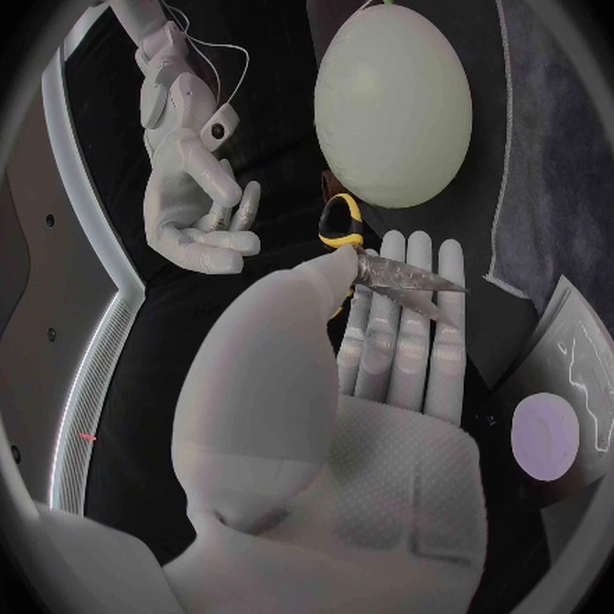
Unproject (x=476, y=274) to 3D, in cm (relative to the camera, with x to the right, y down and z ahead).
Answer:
(21.3, -3.1, 17.6)

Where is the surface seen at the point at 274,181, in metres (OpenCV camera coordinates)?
(-0.214, -0.655, 1.115)

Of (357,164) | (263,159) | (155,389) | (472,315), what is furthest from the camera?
(263,159)

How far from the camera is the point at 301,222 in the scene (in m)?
1.148

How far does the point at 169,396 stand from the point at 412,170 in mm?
1004

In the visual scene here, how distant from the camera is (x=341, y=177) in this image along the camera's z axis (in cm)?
16.6

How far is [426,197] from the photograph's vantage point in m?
0.146

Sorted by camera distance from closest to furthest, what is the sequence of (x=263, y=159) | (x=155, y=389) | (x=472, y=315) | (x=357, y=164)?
(x=357, y=164), (x=472, y=315), (x=155, y=389), (x=263, y=159)

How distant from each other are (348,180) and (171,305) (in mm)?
1361

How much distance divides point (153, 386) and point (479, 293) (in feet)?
3.924

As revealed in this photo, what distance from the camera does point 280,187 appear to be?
113.8cm

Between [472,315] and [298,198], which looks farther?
[298,198]

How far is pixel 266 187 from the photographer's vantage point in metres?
1.130

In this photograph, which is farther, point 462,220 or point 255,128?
point 255,128

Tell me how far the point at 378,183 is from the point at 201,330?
97.6 centimetres

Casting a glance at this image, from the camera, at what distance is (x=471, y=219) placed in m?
0.164

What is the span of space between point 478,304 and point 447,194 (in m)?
0.124

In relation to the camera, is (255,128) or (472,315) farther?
(255,128)

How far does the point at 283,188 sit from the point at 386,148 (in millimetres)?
1172

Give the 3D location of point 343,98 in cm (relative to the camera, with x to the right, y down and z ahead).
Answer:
(2.7, -12.8, 10.8)

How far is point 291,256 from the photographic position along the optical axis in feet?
3.430

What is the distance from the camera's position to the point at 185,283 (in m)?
1.216

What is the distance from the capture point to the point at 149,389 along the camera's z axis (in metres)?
0.739
